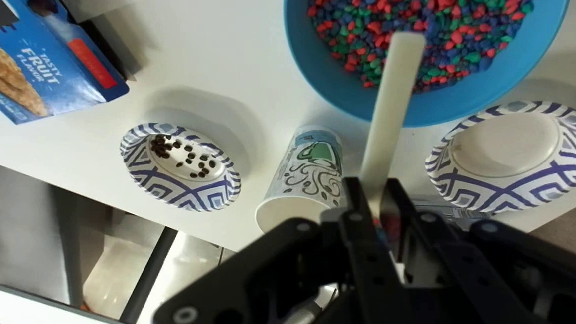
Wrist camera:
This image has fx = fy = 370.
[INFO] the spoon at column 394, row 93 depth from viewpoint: 141mm
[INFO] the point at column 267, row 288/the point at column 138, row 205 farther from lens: The point at column 138, row 205
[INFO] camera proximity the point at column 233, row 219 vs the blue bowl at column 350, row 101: The blue bowl at column 350, row 101
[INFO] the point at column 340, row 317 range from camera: 84mm
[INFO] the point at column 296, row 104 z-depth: 384mm
